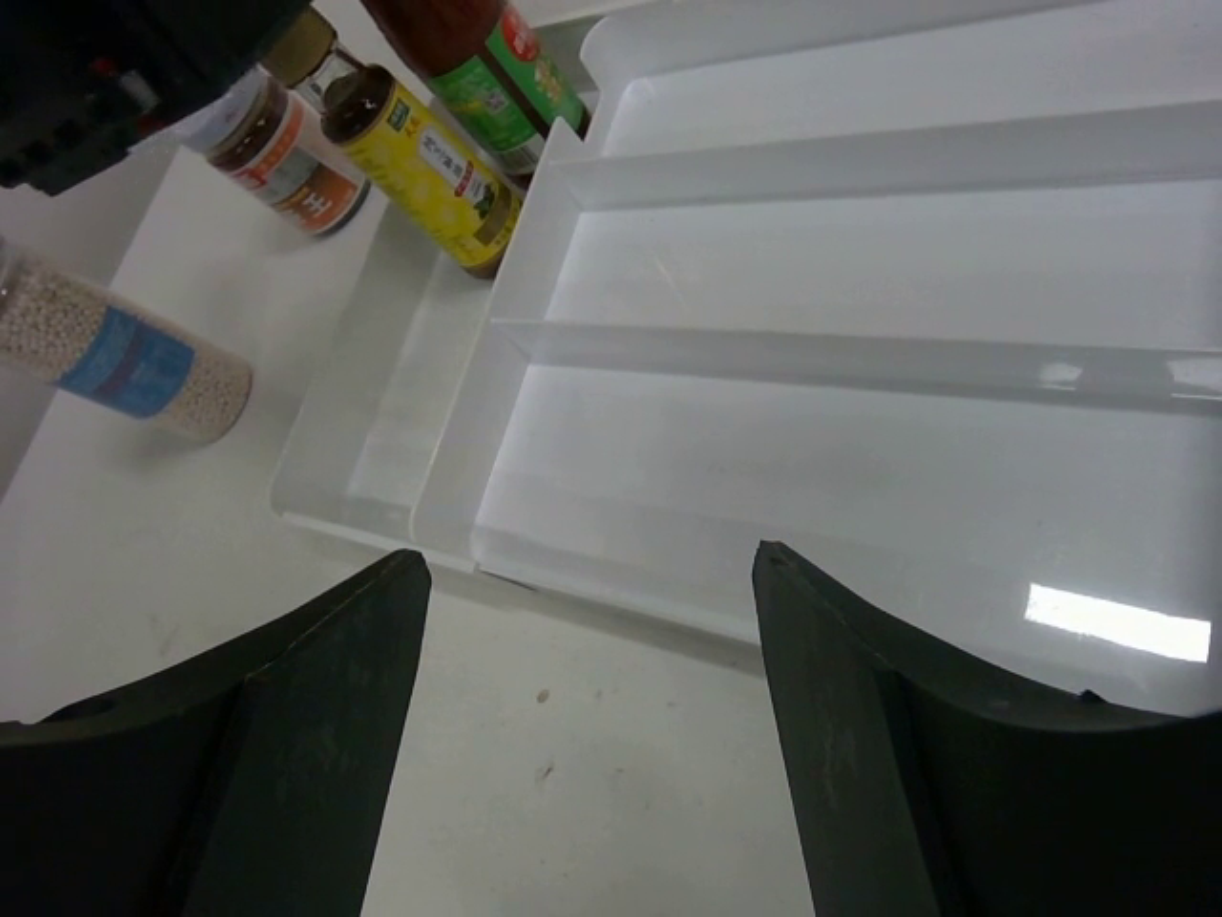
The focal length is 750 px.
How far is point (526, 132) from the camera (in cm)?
34.7
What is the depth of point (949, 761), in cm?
6.5
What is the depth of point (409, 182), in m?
0.316
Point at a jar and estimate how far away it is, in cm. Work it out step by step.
Position in the image: (69, 333)
Edges: (85, 396), (131, 303)
Size in pixels = √((131 - 85)² + (396 - 303)²) = 104 px
Real size ≈ 5.4 cm
Distance = focal length · real size / size in pixels = 750 · 5.4 / 104 = 38.9 cm
